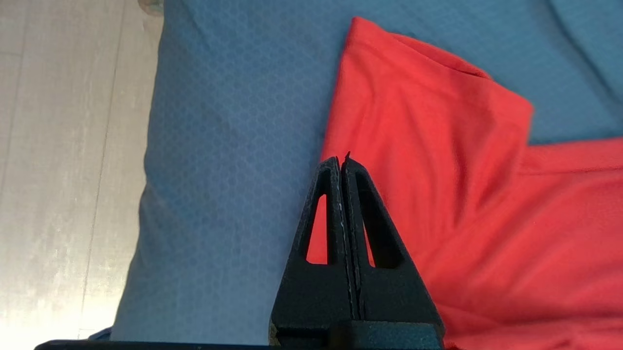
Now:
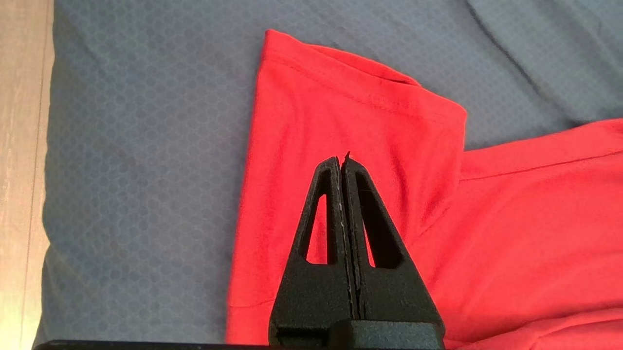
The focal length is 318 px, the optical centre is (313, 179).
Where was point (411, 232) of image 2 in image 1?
[467, 215]
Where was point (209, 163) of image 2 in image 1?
[291, 133]
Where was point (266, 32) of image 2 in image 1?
[353, 19]
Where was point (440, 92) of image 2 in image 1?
[508, 87]
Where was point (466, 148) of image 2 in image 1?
[529, 144]
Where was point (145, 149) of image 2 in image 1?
[238, 116]
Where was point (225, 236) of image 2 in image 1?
[299, 199]
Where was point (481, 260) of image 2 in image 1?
[529, 251]
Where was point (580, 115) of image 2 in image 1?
out of view
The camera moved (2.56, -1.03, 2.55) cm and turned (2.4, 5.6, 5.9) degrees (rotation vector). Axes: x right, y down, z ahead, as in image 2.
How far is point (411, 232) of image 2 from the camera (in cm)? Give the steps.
Match in image 1: (467, 215)
Lens distortion: small
Corrected for the turn = (467, 215) rotated by (-2.4, -5.6, -5.9) degrees = (434, 213)
Shift in x = 434 − 411 = 23 px
Pixels from centre = 434 − 313 = 121 px
Depth = (focal length × move right − pixels from centre × move ahead) ÷ shift = (318 × 2.56 − 121 × 2.55) ÷ 23 = (814.08 − 308.55) ÷ 23 = 505.53 ÷ 23 = 22.0 cm
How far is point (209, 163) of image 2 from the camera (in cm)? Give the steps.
Match in image 1: (291, 133)
Lens distortion: small
Corrected for the turn = (291, 133) rotated by (-2.4, -5.6, -5.9) degrees = (256, 150)
Shift in x = 256 − 209 = 47 px
Pixels from centre = 256 − 313 = -57 px
Depth = (focal length × move right − pixels from centre × move ahead) ÷ shift = (318 × 2.56 − (-57) × 2.55) ÷ 47 = (814.08 − (-145.35)) ÷ 47 = 959.43 ÷ 47 = 20.4 cm
